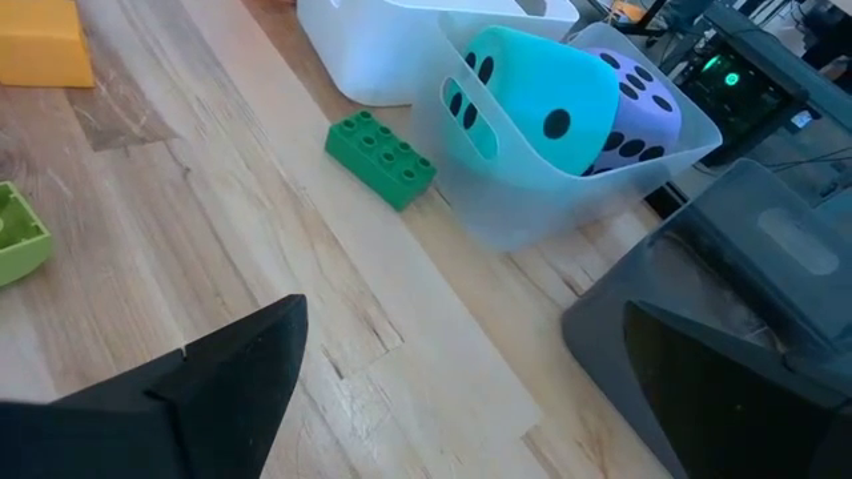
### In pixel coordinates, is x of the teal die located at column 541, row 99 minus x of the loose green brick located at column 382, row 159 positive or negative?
positive

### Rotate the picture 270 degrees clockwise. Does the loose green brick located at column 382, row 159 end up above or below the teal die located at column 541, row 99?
below

